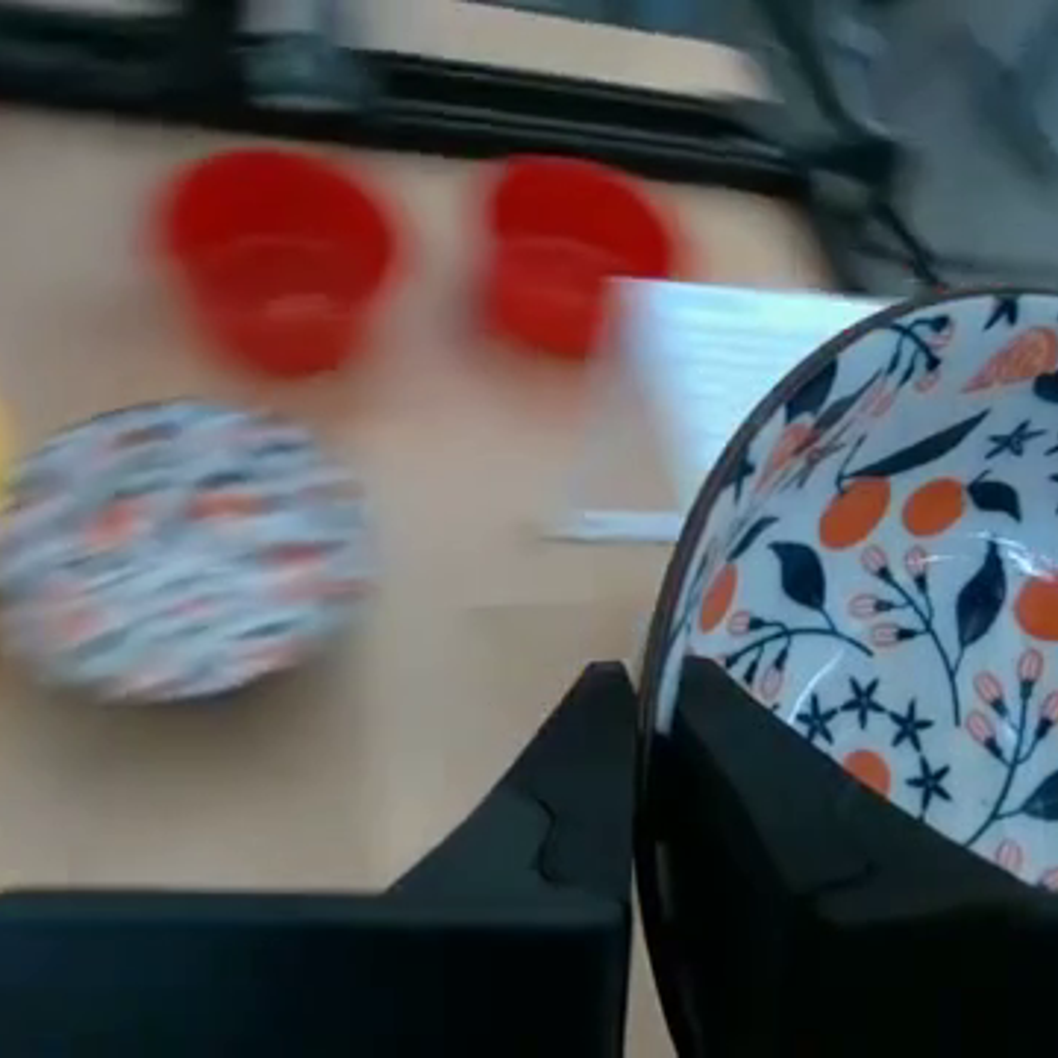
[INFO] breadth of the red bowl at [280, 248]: 10.7 cm
